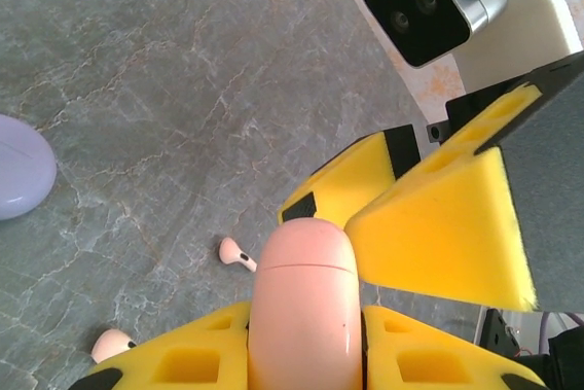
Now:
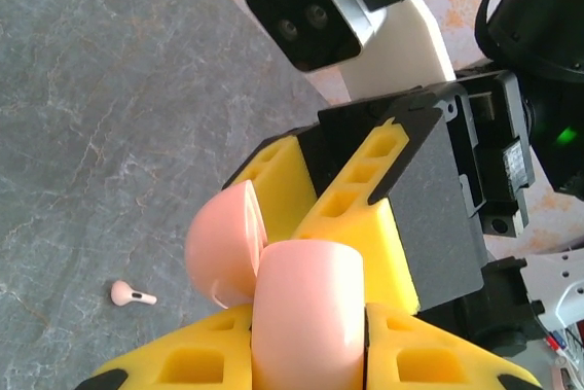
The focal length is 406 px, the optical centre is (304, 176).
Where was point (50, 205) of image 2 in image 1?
[179, 144]
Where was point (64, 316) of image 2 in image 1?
[174, 257]
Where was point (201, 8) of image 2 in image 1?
[329, 2]
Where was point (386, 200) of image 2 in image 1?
moved
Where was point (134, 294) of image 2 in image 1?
[242, 255]
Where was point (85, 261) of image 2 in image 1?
[200, 209]
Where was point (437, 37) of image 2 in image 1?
moved
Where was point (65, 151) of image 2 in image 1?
[199, 98]
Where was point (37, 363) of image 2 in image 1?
[144, 297]
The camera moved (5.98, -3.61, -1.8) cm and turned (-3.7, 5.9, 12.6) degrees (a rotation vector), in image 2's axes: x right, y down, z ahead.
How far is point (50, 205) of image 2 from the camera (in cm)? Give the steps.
Match in image 1: (179, 144)
Lens distortion: small
Without the rotation = (179, 144) rotated by (3.7, -5.9, -12.6) degrees = (124, 150)
Parallax in x = 124 − 50 = 74 px
Pixels from centre = 124 − 304 = -180 px
Depth = (focal length × move right − pixels from centre × move ahead) / parallax = (406 × 5.98 − (-180) × (-1.8)) / 74 = (2427.88 − 324) / 74 = 2103.88 / 74 = 28.4 cm
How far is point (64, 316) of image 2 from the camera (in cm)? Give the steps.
Match in image 1: (174, 257)
Lens distortion: small
Without the rotation = (174, 257) rotated by (3.7, -5.9, -12.6) degrees = (147, 264)
Parallax in x = 147 − 64 = 83 px
Pixels from centre = 147 − 304 = -157 px
Depth = (focal length × move right − pixels from centre × move ahead) / parallax = (406 × 5.98 − (-157) × (-1.8)) / 83 = (2427.88 − 282.6) / 83 = 2145.28 / 83 = 25.8 cm
